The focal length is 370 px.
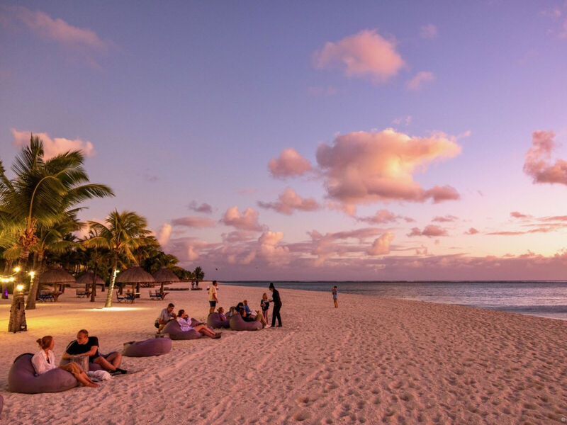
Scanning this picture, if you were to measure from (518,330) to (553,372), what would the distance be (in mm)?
7185

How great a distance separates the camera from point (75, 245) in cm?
2497

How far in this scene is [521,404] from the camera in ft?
18.2

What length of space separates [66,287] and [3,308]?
39.1 m

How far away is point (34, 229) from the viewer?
12.9 m

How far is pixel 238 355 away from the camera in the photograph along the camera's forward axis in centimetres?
883

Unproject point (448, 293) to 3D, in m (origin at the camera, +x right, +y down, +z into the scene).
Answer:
(32.41, 15.90, 72.38)

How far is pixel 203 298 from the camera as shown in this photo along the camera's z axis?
3266 centimetres

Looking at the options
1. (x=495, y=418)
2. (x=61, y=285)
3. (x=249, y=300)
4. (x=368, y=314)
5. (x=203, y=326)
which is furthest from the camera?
(x=61, y=285)

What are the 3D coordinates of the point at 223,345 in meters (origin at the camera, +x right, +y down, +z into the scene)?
(-1.63, 3.62, 10.07)

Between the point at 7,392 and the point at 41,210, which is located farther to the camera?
the point at 41,210

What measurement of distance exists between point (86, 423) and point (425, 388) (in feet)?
17.0

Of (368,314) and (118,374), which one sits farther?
(368,314)

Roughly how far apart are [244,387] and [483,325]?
12.2 metres

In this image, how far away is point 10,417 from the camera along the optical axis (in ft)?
16.2

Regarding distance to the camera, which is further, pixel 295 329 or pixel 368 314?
pixel 368 314

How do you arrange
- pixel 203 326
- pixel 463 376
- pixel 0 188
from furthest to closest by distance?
pixel 0 188, pixel 203 326, pixel 463 376

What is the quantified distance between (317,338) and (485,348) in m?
4.54

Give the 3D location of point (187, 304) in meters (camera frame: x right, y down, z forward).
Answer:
(-6.41, 6.18, 24.67)

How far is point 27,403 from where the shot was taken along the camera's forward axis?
5.46 metres

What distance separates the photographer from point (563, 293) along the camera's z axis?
73188 mm

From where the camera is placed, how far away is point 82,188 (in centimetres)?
1498

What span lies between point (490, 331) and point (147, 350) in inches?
444
